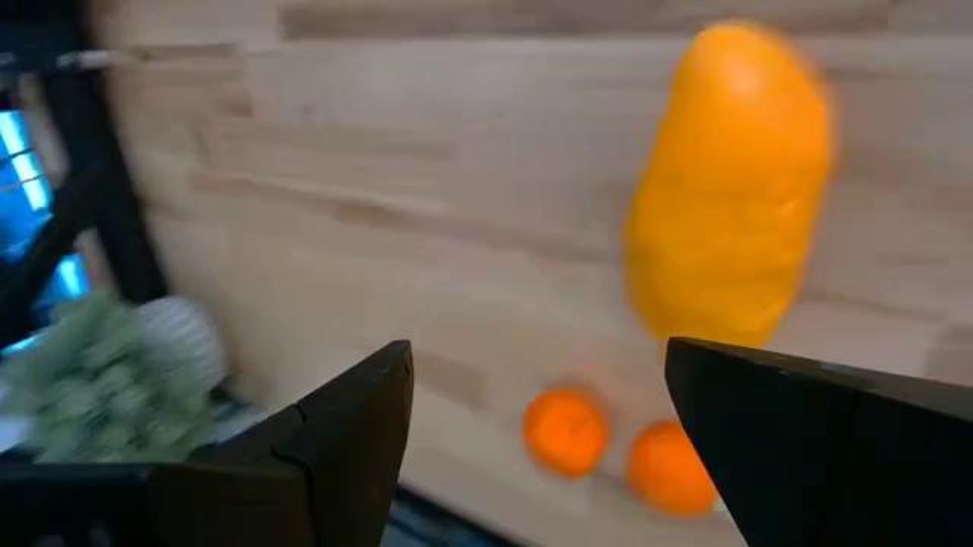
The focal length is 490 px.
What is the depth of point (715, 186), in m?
0.145
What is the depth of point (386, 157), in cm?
27.1
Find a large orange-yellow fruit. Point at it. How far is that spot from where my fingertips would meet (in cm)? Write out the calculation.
Where the fingertips would meet: at (544, 360), depth ≈ 10.9 cm
Large orange-yellow fruit: at (727, 196), depth ≈ 14.5 cm
Forward = object depth − fingertip depth = 14.5 − 10.9 = 3.6 cm
Right of the fingertips ≈ 5.7 cm
Down from the fingertips ≈ -4.2 cm
Distance = √(forward² + right² + down²) = √(3.6² + 5.7² + (-4.2)²) = 7.9 cm
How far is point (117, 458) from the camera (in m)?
0.352
